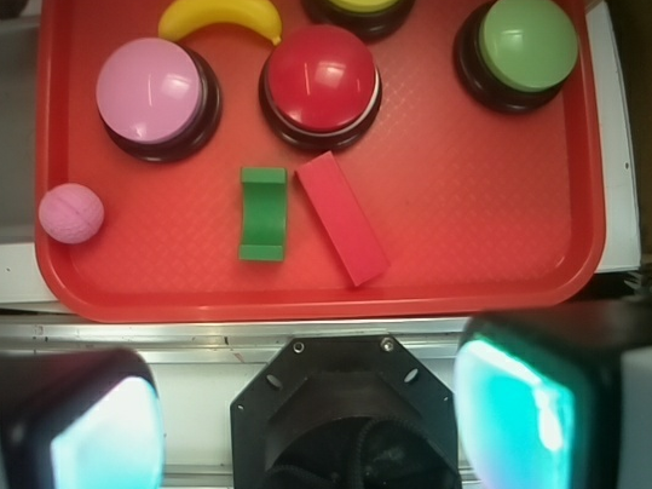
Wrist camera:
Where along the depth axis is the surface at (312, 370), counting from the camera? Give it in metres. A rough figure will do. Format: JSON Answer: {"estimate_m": 0.27}
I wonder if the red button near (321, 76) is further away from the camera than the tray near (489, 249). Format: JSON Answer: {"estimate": false}
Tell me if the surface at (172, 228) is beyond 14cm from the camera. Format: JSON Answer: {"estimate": true}
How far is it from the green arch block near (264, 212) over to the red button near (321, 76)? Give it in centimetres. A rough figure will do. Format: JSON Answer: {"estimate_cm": 10}
